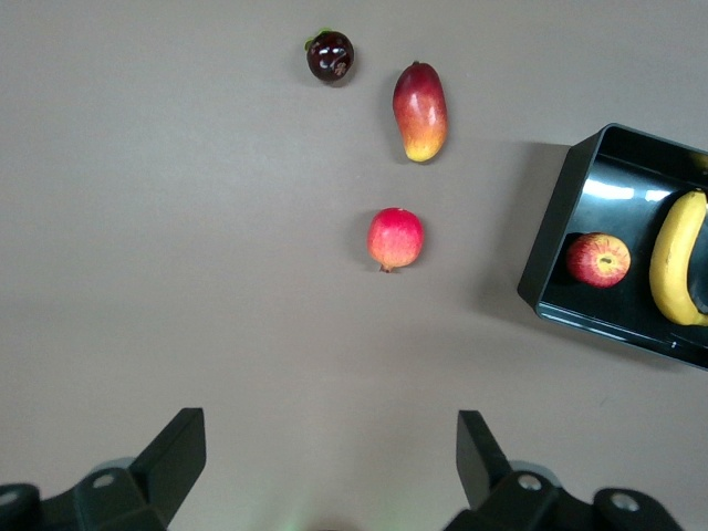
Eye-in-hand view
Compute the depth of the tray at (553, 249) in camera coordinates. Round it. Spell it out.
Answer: Fifty-three centimetres
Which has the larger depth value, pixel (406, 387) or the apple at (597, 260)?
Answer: Pixel (406, 387)
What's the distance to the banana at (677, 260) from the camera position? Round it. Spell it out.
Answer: Fifty-seven centimetres
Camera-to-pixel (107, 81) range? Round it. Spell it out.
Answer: Sixty centimetres
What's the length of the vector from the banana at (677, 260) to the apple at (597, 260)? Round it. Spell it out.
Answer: Twelve centimetres
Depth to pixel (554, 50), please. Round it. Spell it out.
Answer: Fifty-seven centimetres
